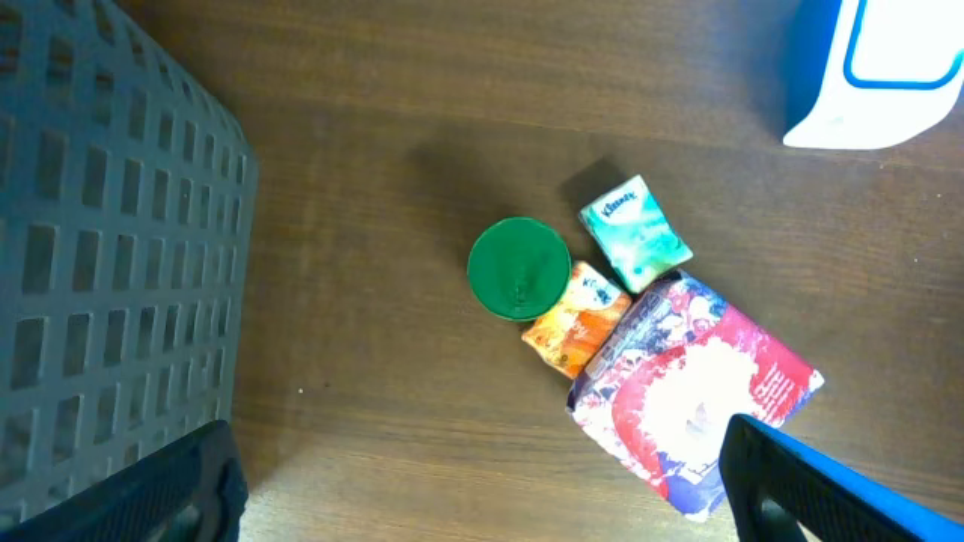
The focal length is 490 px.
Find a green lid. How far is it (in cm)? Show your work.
Position in the image: (520, 265)
Edge pixels: (484, 232), (555, 303)
Size in the image = √((555 - 484)² + (303 - 232)²) = 100 px
Actual size ≈ 6.4 cm
Depth = focal length × actual size / size in the image = 490 × 6.4 / 100 = 31.4 cm
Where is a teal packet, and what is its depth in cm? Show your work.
Position in the image: (624, 219)
Edge pixels: (608, 193), (662, 273)
Size in the image = √((662 - 608)² + (273 - 193)²) = 97 px
Actual size ≈ 7.1 cm
Depth = focal length × actual size / size in the image = 490 × 7.1 / 97 = 35.9 cm
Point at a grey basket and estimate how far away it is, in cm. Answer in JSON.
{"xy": [128, 167], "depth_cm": 24.0}
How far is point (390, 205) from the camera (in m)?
0.397
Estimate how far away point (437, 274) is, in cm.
39.5
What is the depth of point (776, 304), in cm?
38.5
